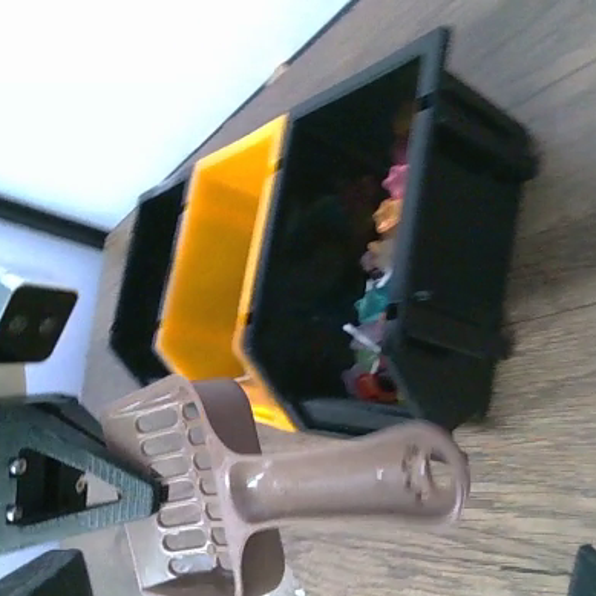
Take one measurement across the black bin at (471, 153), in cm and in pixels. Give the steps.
True size ~ 13.1 cm
Edges: (270, 210), (511, 254)
Size in the image = sqrt((511 - 270)**2 + (254 - 210)**2) = 245 px
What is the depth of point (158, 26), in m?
0.535
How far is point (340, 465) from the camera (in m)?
0.157
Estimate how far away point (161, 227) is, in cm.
52.0
